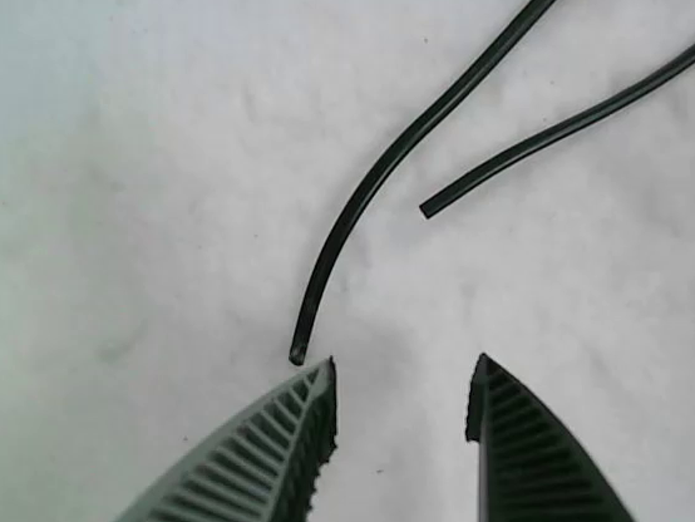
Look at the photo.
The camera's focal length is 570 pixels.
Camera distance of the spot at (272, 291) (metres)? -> 0.148 m
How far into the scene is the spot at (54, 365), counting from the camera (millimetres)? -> 160 mm
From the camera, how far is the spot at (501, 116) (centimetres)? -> 13.7 cm
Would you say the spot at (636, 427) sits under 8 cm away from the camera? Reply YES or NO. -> NO
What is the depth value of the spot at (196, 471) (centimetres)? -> 9.2 cm
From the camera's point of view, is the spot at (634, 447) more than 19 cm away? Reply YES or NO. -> NO
